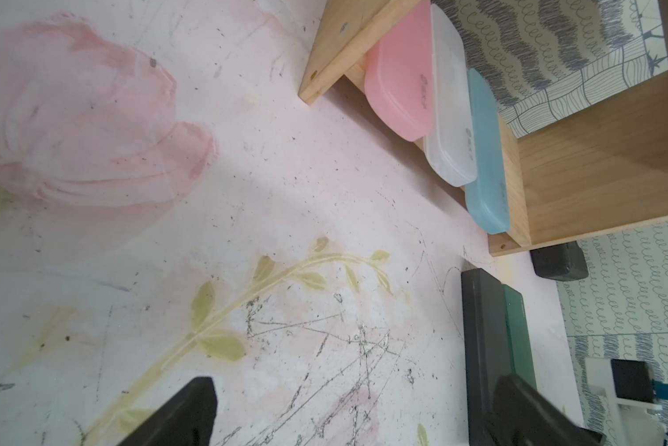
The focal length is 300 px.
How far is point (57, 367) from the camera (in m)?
0.13
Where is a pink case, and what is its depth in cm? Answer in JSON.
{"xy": [397, 83], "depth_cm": 24.5}
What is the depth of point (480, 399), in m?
0.33
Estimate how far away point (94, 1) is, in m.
0.18
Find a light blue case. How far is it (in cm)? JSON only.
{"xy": [488, 190], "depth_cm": 33.0}
